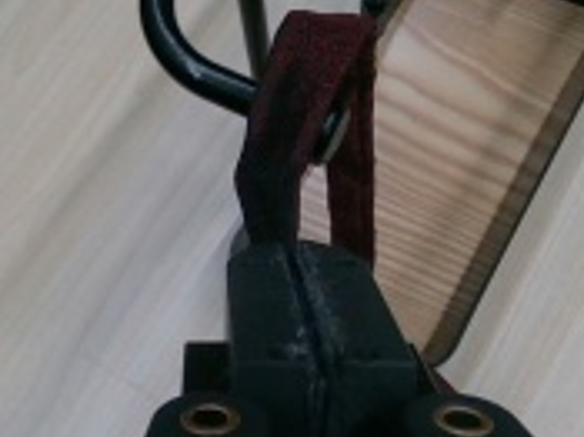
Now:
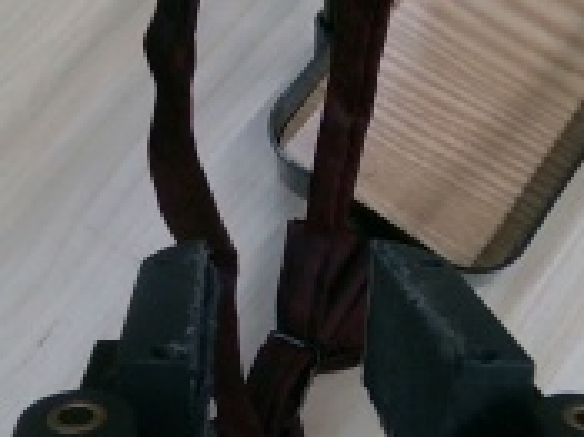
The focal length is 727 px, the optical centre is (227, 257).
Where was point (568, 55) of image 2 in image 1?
[483, 164]
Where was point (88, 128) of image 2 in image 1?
[78, 267]
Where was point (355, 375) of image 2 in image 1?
out of view
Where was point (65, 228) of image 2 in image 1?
[65, 359]
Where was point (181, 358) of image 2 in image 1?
on the gripper
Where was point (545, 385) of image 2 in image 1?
out of view
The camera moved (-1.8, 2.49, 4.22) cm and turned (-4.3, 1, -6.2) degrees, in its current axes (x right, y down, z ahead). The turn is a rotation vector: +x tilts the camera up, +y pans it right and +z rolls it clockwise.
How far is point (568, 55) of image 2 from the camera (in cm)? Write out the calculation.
Match in image 1: (483, 164)
Lens distortion: small
Without the rotation = (483, 164) rotated by (4.3, -1, 6.2) degrees = (483, 137)
Parallax in x = 483 − 568 = -85 px
Pixels from centre = 483 − 227 = 256 px
Depth = (focal length × move right − pixels from centre × move ahead) / parallax = (727 × (-1.8) − 256 × 4.22) / (-85) = (-1308.6 − 1080.32) / (-85) = -2388.92 / (-85) = 28.1 cm
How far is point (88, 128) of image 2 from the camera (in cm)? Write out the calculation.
Match in image 1: (78, 267)
Lens distortion: small
Without the rotation = (78, 267) rotated by (4.3, -1, 6.2) degrees = (67, 195)
Parallax in y = 195 − 128 = 67 px
Pixels from centre = 195 − 257 = -62 px
Depth = (focal length × move down − pixels from centre × move ahead) / parallax = (727 × 2.49 − (-62) × 4.22) / 67 = (1810.23 − (-261.64)) / 67 = 2071.87 / 67 = 30.9 cm
